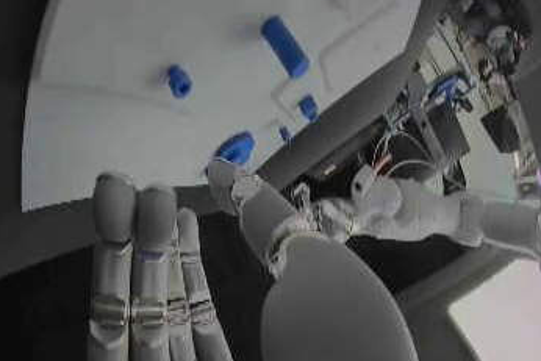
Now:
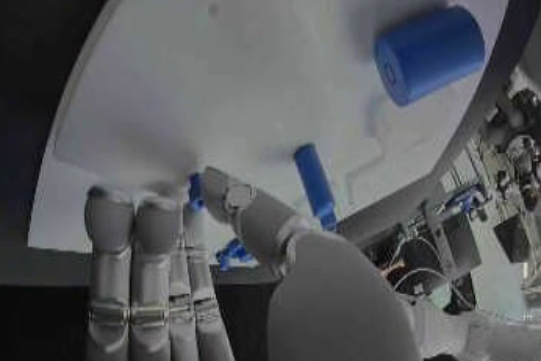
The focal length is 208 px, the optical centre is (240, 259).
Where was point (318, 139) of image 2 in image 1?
[282, 13]
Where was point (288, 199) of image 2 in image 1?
[266, 87]
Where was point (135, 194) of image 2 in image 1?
[120, 107]
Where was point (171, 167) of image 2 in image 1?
[152, 68]
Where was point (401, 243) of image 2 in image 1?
[387, 138]
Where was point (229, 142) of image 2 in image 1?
[200, 30]
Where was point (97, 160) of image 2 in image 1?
[82, 75]
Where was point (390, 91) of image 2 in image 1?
out of view
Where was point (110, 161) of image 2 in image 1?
[94, 73]
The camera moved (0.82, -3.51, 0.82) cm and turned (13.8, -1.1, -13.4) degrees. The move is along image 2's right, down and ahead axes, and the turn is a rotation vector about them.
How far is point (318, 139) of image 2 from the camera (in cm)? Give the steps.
Same point in image 1: (282, 13)
Lens distortion: too large to triangulate
Depth ≈ 13.7 cm
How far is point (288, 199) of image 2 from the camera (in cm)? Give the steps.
Same point in image 1: (266, 87)
Lens distortion: too large to triangulate
Depth ≈ 21.0 cm
